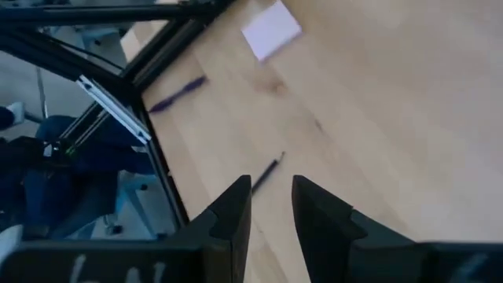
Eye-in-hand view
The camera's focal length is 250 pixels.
Give me the range from the camera to the thin pencil at 266,173. Round it.
Answer: 13 inches
